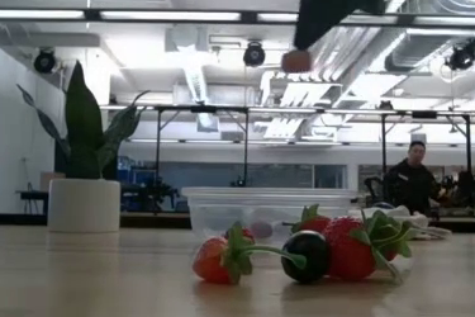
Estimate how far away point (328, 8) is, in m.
0.392
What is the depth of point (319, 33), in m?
0.417
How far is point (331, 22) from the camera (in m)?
0.412
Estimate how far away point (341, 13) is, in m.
0.410
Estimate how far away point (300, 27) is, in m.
0.415
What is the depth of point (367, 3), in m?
0.474
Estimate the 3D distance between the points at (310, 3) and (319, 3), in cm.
0.9
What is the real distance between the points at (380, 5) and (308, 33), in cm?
10.3
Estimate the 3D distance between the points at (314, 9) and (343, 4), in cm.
3.1
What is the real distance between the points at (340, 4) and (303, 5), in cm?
3.5
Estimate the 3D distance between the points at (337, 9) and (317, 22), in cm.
2.7
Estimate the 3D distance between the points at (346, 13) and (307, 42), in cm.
4.9
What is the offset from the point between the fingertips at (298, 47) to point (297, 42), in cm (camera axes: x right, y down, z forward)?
-0.2, -0.4, -0.4
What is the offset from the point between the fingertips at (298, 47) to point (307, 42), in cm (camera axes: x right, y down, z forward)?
0.8, -0.3, -0.8
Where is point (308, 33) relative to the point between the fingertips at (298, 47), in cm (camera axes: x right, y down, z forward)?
0.8, -1.0, -1.4
